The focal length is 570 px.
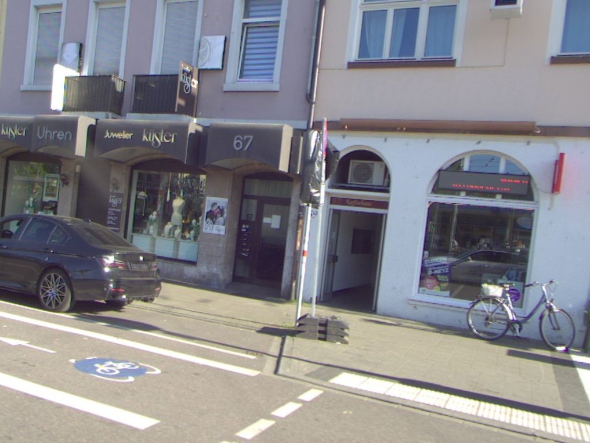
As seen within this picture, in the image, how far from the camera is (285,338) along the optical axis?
911 cm

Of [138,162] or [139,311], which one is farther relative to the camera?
[138,162]

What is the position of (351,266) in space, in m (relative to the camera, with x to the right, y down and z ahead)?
(1.49, 1.19, 15.83)

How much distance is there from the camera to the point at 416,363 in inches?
319

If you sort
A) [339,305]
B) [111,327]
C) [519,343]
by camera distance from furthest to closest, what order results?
1. [339,305]
2. [519,343]
3. [111,327]

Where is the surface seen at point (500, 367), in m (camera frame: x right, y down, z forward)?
(2.87, 2.00, 8.47)

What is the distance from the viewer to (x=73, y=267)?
27.5ft

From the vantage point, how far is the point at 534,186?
11586 millimetres

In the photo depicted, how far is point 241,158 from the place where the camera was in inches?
479

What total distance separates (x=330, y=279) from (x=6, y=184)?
10116 mm

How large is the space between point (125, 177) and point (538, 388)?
10804 millimetres

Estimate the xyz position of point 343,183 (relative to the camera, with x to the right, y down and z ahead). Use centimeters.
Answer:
(113, -89, 1432)

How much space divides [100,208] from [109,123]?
2646 mm

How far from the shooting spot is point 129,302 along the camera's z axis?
8614 mm

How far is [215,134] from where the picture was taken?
12.4 m

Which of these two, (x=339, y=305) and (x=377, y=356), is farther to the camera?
(x=339, y=305)

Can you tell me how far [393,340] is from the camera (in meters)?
9.65

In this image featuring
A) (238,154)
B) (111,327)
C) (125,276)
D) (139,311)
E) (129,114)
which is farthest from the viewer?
(129,114)

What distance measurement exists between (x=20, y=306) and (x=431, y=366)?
6.36 metres

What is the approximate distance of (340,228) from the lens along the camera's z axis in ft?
47.5

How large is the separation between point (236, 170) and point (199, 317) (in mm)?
4487

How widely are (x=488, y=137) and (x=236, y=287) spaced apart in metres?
6.37

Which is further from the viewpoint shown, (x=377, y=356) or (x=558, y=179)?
(x=558, y=179)
